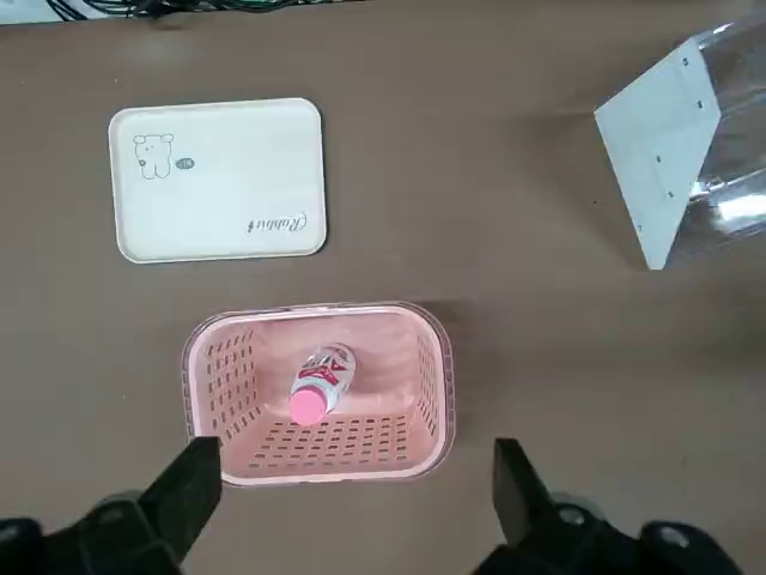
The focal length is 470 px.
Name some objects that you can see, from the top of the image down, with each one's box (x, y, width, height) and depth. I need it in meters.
- clear plastic container: [670, 11, 96, 250], 0.580 m
- white rectangular tray: [109, 98, 218, 166], 0.666 m
- pink plastic basket: [183, 303, 272, 183], 0.656 m
- small bottle: [290, 344, 65, 82], 0.489 m

